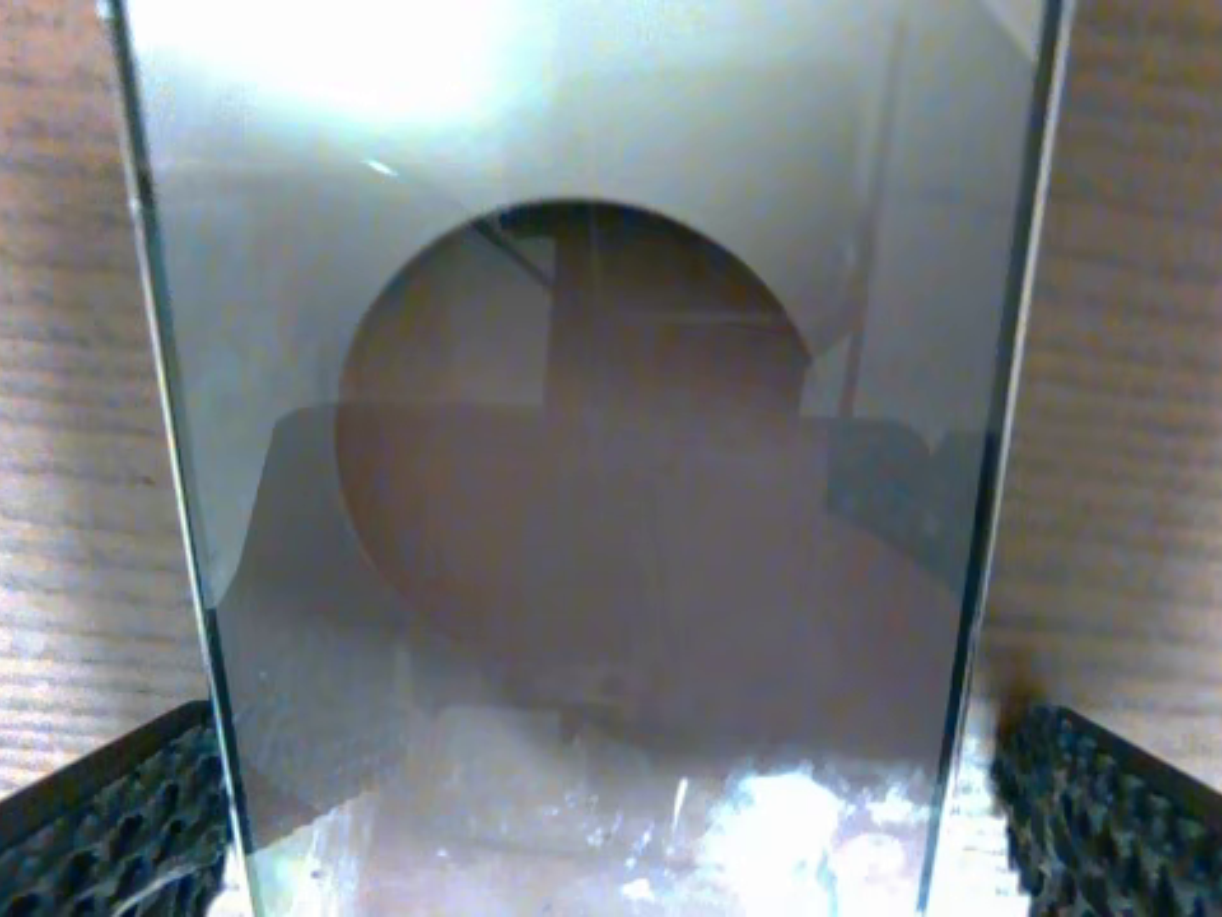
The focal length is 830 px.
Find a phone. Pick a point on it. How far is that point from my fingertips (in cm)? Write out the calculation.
Where the fingertips would meet: pixel (621, 752), depth ≈ 9.5 cm
Phone: pixel (586, 253), depth ≈ 8.0 cm
Ahead = object depth - fingertip depth = 8.0 - 9.5 = -1.5 cm
Right of the fingertips ≈ -0.3 cm
Down from the fingertips ≈ -5.3 cm
Distance = √(ahead² + right² + down²) = √((-1.5)² + (-0.3)² + (-5.3)²) = 5.5 cm
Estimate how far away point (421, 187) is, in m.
0.078
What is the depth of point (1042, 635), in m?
0.092
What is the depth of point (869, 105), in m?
0.076
